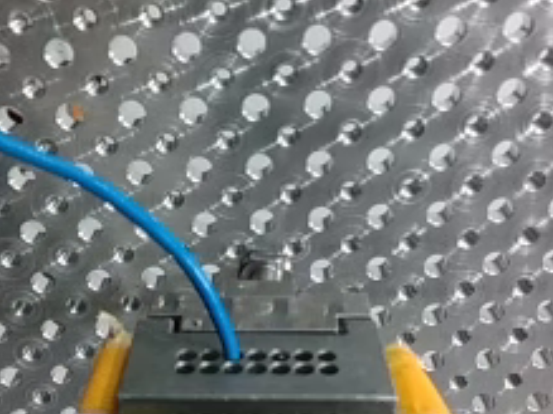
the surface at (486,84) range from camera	24.3 centimeters
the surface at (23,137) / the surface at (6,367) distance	9.3 centimeters
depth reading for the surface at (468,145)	25.1 centimeters
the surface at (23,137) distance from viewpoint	24.9 centimeters
